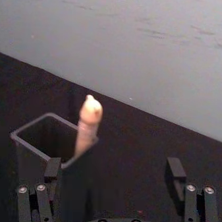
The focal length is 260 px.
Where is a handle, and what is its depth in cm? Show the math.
Pixel: (88, 126)
Edges: (77, 131), (98, 138)
Span in the image = sqrt((98 - 77)^2 + (138 - 131)^2) = 22 px
Real span: about 2.0 cm
Distance from the camera = focal length * real span / span in the image = 260 * 2.0 / 22 = 23.6 cm
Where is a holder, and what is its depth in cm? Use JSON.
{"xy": [41, 144], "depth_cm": 26.4}
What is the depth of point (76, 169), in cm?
22.1
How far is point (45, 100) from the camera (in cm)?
52.0
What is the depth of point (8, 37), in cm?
70.2
